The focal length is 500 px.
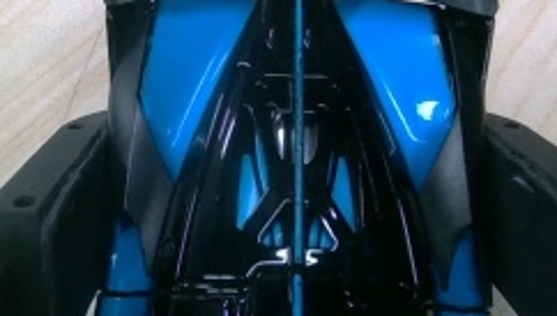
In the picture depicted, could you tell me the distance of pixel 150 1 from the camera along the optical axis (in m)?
0.078

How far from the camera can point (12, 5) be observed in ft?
0.388

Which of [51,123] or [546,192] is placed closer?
[546,192]

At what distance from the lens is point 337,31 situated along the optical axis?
0.078 m

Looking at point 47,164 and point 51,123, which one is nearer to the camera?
point 47,164

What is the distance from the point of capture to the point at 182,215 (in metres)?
0.076

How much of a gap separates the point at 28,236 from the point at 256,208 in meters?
0.032

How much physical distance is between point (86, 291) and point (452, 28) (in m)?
0.069

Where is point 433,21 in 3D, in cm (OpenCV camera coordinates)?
(2.4, -2.2, 7.9)

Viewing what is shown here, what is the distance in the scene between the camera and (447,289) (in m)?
0.076

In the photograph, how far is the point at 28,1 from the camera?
11.9 cm

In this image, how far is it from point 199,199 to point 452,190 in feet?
0.125

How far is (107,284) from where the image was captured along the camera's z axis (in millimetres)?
75

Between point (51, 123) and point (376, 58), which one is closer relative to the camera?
point (376, 58)

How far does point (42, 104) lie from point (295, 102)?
67 mm

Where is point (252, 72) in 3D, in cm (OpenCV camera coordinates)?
(-0.4, -1.4, 7.8)

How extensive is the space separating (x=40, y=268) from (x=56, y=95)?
6.2 centimetres

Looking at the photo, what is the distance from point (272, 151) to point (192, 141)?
13 millimetres

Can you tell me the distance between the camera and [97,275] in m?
0.079

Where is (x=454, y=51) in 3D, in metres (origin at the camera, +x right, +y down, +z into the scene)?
(0.027, -0.017, 0.079)

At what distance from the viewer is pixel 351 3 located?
0.079 meters
